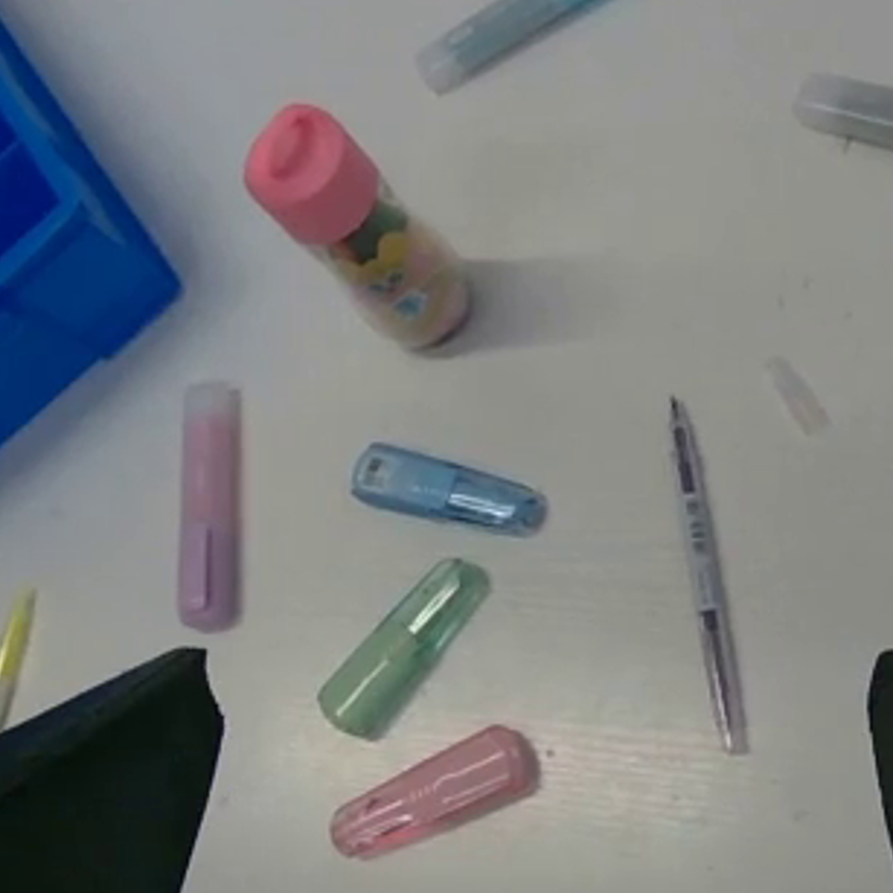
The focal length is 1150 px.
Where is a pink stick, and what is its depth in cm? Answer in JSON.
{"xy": [434, 789], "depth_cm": 44.0}
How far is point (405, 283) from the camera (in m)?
0.466
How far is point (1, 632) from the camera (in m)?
0.540
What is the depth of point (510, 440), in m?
0.489
